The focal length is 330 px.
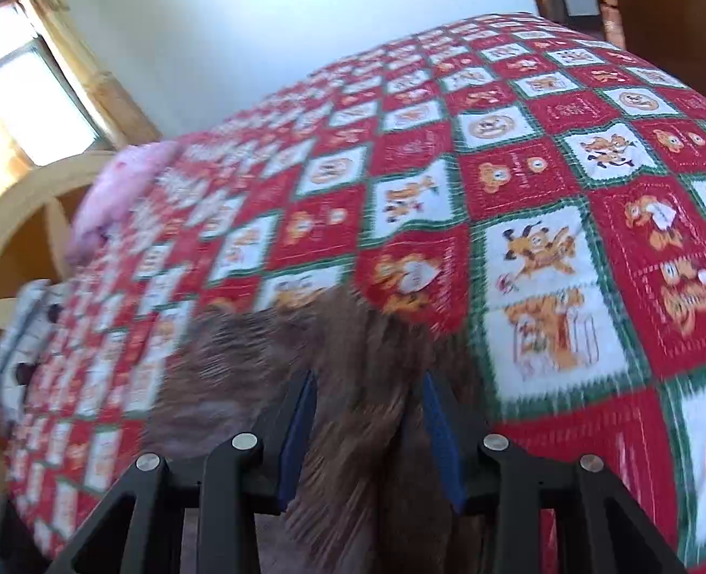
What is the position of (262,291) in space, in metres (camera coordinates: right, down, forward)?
(-0.081, 0.004, 0.290)

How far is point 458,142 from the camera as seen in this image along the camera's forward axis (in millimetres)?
302

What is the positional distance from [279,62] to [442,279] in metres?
2.061

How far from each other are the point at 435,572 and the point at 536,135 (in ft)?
1.109

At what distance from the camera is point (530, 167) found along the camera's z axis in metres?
0.235

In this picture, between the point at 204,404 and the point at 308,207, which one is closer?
the point at 204,404

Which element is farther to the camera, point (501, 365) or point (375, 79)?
point (375, 79)

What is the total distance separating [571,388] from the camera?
5.12 inches

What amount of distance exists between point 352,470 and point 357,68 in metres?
0.916

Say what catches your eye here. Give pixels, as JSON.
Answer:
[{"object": "grey-white cloth", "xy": [21, 341]}, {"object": "garment", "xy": [357, 352]}]

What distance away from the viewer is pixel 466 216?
0.238 metres

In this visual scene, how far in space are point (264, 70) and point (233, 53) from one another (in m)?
0.248

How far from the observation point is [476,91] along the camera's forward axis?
1.196 ft

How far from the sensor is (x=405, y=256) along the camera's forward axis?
0.240m

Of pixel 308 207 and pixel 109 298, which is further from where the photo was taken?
pixel 109 298

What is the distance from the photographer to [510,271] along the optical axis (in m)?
0.190

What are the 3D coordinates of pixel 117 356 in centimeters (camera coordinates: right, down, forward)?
(-34.0, 9.7, 38.3)

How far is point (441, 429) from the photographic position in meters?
0.087
